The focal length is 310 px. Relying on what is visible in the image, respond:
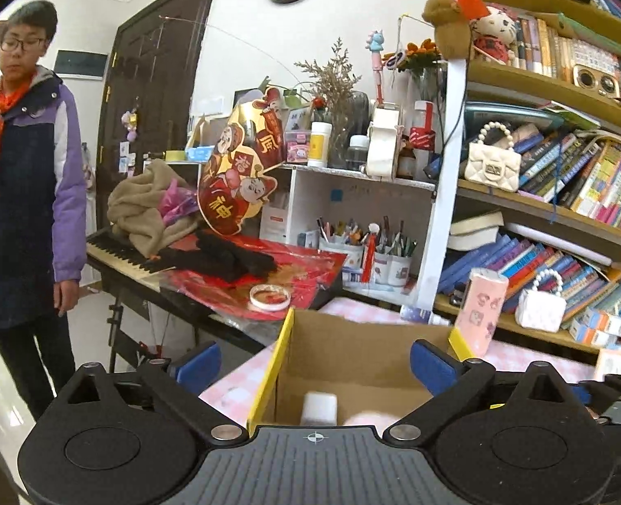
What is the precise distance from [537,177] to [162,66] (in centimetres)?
184.0

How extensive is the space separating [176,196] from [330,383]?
0.82 meters

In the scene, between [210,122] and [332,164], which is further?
[210,122]

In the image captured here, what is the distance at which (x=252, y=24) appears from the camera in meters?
1.06

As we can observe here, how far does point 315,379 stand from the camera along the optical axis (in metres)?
0.43

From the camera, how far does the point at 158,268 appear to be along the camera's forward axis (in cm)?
74.1

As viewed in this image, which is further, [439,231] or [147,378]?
[439,231]

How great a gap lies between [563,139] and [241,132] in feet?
2.67

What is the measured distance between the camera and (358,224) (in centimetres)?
99.8

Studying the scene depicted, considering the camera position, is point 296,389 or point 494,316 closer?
point 296,389

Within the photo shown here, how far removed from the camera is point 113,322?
1039 mm

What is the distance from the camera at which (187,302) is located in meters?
0.54

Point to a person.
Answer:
(30, 182)

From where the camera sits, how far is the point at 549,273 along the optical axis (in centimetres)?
55.3

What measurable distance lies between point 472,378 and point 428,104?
771mm

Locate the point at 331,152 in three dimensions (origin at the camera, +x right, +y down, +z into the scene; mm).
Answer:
(56, -277, 812)

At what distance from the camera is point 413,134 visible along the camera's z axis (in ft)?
2.35

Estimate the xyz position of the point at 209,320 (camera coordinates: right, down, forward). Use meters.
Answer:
(-0.202, 0.132, 0.573)
